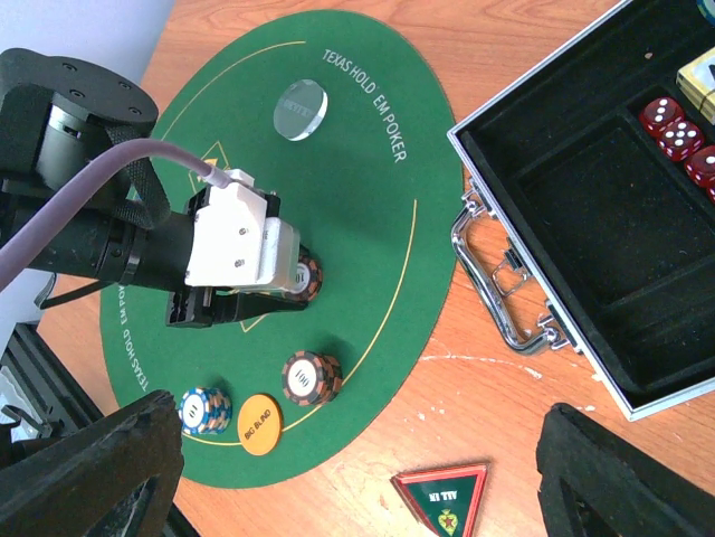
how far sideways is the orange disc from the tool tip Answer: left 0.087 meters
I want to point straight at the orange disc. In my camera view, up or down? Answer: down
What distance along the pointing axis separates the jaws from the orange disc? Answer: 0.197 meters
